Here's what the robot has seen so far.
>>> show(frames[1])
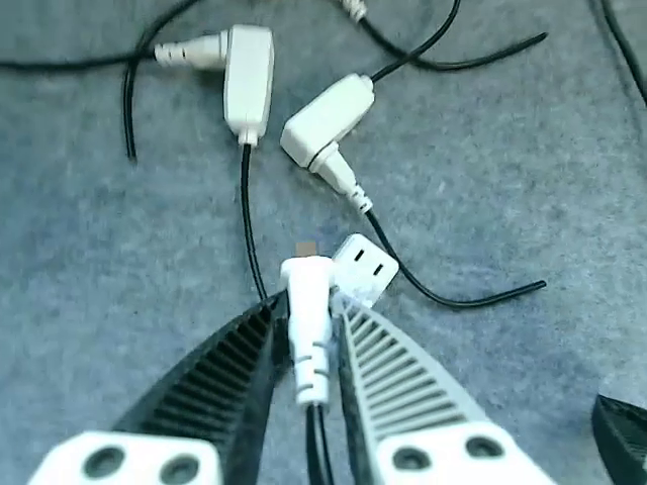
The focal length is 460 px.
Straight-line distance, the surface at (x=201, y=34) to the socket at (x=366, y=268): 155 mm.
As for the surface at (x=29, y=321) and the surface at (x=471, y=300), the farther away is the surface at (x=471, y=300).
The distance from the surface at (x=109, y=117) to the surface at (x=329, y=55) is 123 mm.
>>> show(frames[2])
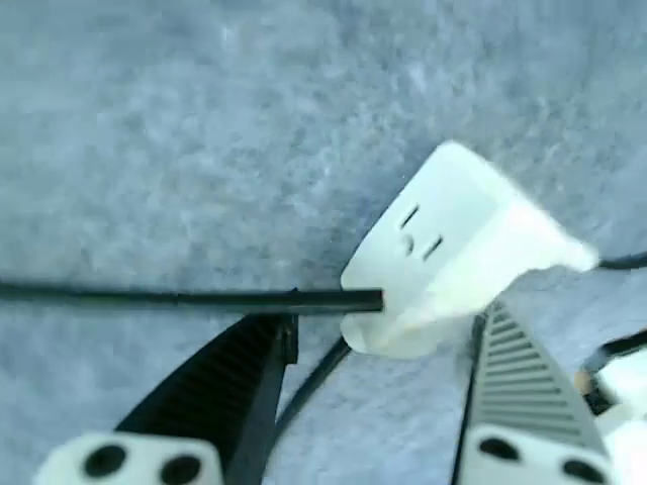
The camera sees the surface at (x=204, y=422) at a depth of 84 mm.
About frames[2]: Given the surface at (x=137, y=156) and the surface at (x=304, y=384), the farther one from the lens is the surface at (x=304, y=384).
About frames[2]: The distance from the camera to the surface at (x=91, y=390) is 127 mm.
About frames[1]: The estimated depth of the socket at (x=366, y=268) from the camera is 223 mm.
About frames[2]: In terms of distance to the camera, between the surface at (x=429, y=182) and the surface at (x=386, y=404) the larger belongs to the surface at (x=386, y=404).
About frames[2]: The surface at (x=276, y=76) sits 91 mm from the camera.
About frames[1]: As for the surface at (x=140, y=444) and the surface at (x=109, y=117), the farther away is the surface at (x=109, y=117).
